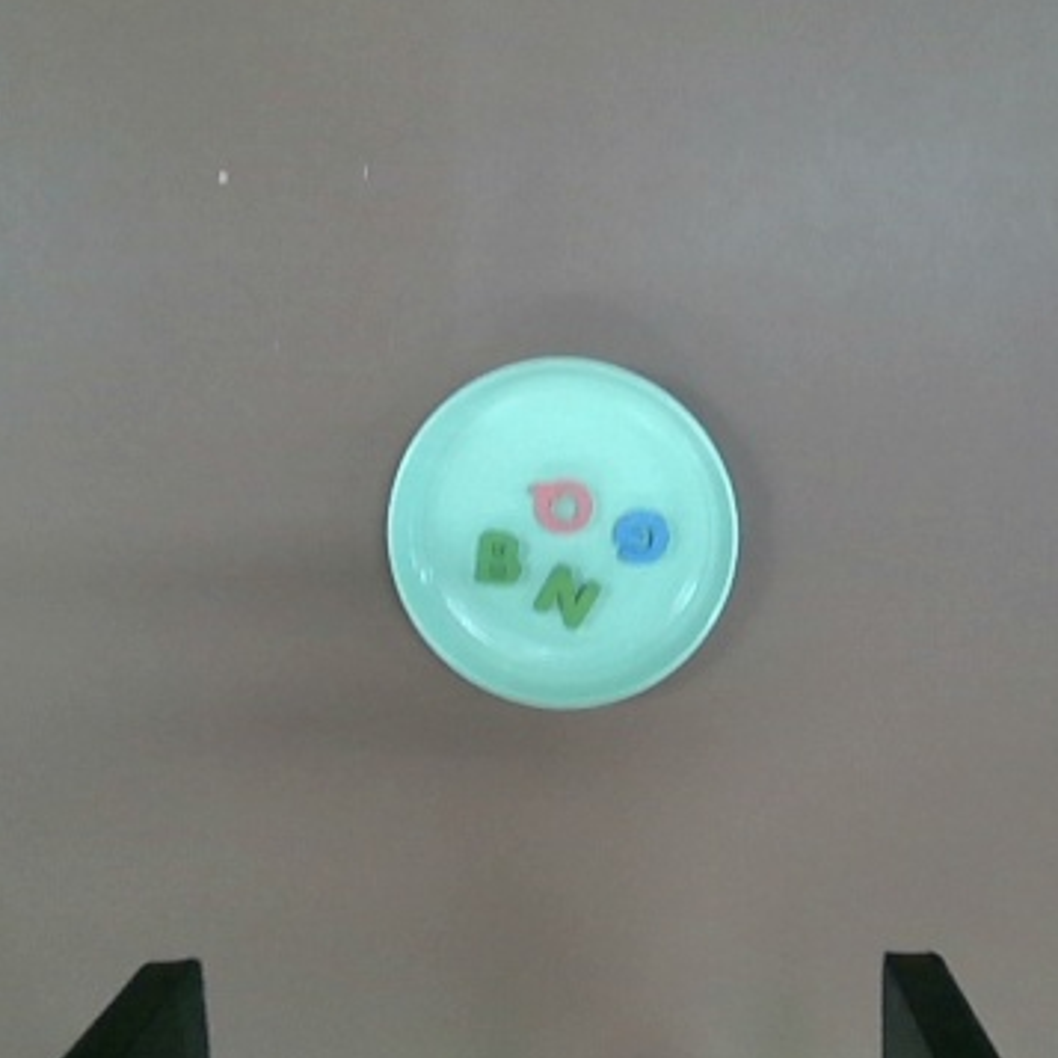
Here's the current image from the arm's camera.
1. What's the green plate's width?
About 19.7 cm across.
